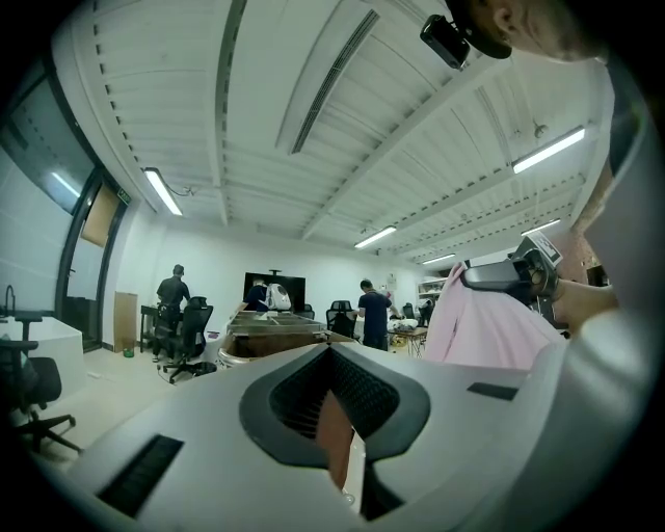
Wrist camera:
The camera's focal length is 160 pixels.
* **distance from camera to the spot at column 349, row 181:** 2.2m
* **the spot at column 228, row 306 range from camera:** 2.9m
* **the spot at column 282, row 228 distance from the spot at column 393, row 266:** 3.8m
* **lens-to-spot at column 222, row 240 distance:** 3.0m
* **the spot at column 210, row 349 depth value:** 1.7m
* **the spot at column 323, row 183 observed depth:** 2.3m
* **depth of the spot at column 393, row 266:** 5.2m
